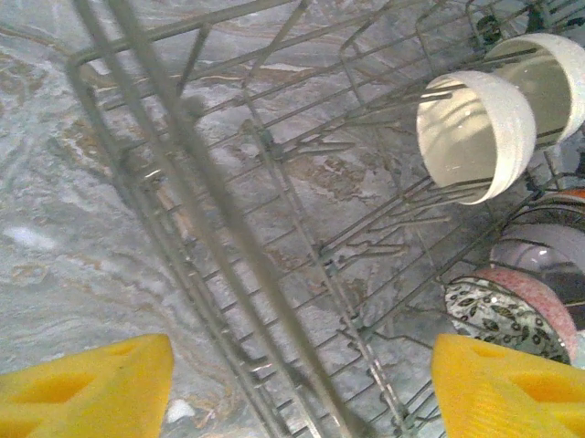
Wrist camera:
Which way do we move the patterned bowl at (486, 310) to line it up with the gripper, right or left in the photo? Left
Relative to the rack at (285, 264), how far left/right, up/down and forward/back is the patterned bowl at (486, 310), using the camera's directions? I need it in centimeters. 19 cm to the right; 4 cm down; 1 cm back
